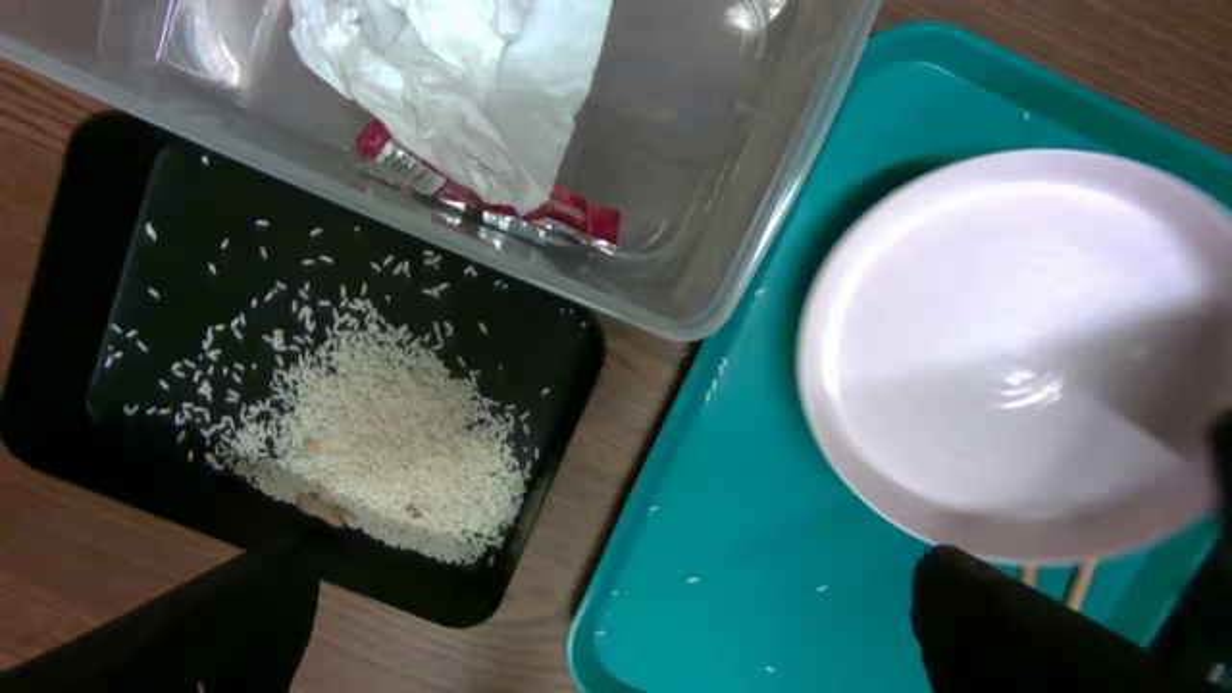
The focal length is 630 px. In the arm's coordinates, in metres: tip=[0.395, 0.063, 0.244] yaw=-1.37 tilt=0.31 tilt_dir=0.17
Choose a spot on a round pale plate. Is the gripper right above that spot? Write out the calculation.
Round pale plate: pixel (1015, 353)
Spot straight below the gripper: (612, 344)
Offset right in the picture: about 0.217 m
Offset up in the picture: about -0.002 m
Picture right, in the arm's axes = (cos(yaw), sin(yaw)) = (cos(-1.37), sin(-1.37)) = (0.199, -0.980)
Picture up, in the arm's axes = (-sin(yaw), cos(yaw)) = (0.980, 0.199)
Move = offset right * picture right + offset up * picture up = 0.217 * (0.199, -0.980) + (-0.002) * (0.980, 0.199) = (0.041, -0.213) m
New position = tip + move = (0.395, 0.063) + (0.041, -0.213) = (0.436, -0.150) m
Distance to move = sqrt(0.041^2 + (-0.213)^2) = 0.217 m
Lined up (within 0.02 m)? 0.217 >= 0.02, so no
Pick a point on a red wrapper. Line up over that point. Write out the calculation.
Red wrapper: pixel (566, 214)
Spot straight below the gripper: (612, 344)
Offset right in the picture: about -0.021 m
Offset up in the picture: about 0.067 m
Picture right, in the arm's axes = (cos(yaw), sin(yaw)) = (cos(-1.37), sin(-1.37)) = (0.199, -0.980)
Picture up, in the arm's axes = (-sin(yaw), cos(yaw)) = (0.980, 0.199)
Move = offset right * picture right + offset up * picture up = -0.021 * (0.199, -0.980) + 0.067 * (0.980, 0.199) = (0.061, 0.034) m
New position = tip + move = (0.395, 0.063) + (0.061, 0.034) = (0.456, 0.097) m
Distance to move = sqrt(0.061^2 + 0.034^2) = 0.070 m
Lined up already (within 0.02 m)? 0.070 >= 0.02, so no
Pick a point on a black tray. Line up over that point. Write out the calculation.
Black tray: pixel (118, 455)
Spot straight below the gripper: (612, 344)
Offset right in the picture: about -0.277 m
Offset up in the picture: about -0.064 m
Picture right, in the arm's axes = (cos(yaw), sin(yaw)) = (cos(-1.37), sin(-1.37)) = (0.199, -0.980)
Picture up, in the arm's axes = (-sin(yaw), cos(yaw)) = (0.980, 0.199)
Move = offset right * picture right + offset up * picture up = -0.277 * (0.199, -0.980) + (-0.064) * (0.980, 0.199) = (-0.118, 0.259) m
New position = tip + move = (0.395, 0.063) + (-0.118, 0.259) = (0.277, 0.322) m
Distance to move = sqrt((-0.118)^2 + 0.259^2) = 0.285 m
Lined up already (within 0.02 m)? 0.285 >= 0.02, so no
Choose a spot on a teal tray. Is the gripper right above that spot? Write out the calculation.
Teal tray: pixel (751, 590)
Spot straight below the gripper: (612, 344)
Offset right in the picture: about 0.081 m
Offset up in the picture: about -0.143 m
Picture right, in the arm's axes = (cos(yaw), sin(yaw)) = (cos(-1.37), sin(-1.37)) = (0.199, -0.980)
Picture up, in the arm's axes = (-sin(yaw), cos(yaw)) = (0.980, 0.199)
Move = offset right * picture right + offset up * picture up = 0.081 * (0.199, -0.980) + (-0.143) * (0.980, 0.199) = (-0.124, -0.108) m
New position = tip + move = (0.395, 0.063) + (-0.124, -0.108) = (0.271, -0.045) m
Distance to move = sqrt((-0.124)^2 + (-0.108)^2) = 0.164 m
Lined up (within 0.02 m)? 0.164 >= 0.02, so no
